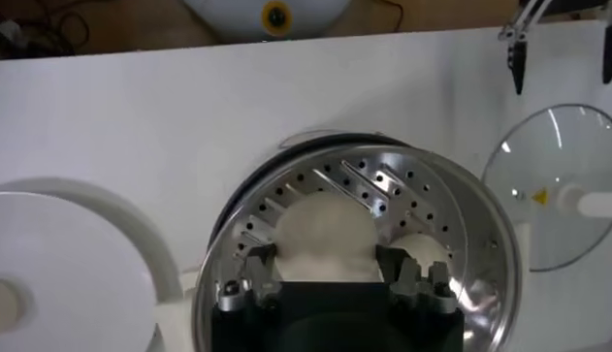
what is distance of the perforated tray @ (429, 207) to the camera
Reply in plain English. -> 344mm from the camera.
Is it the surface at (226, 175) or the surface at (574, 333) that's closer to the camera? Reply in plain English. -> The surface at (226, 175) is closer to the camera.
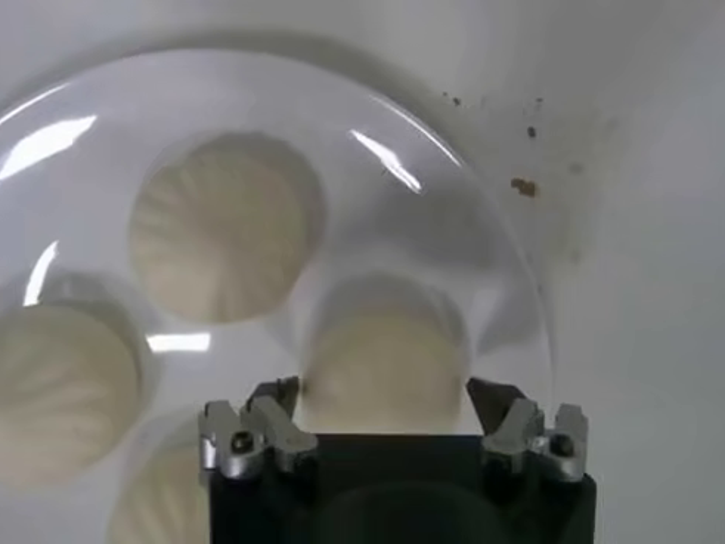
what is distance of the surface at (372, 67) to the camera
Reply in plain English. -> 254mm from the camera.
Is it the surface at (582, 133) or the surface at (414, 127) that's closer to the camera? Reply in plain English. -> The surface at (414, 127) is closer to the camera.
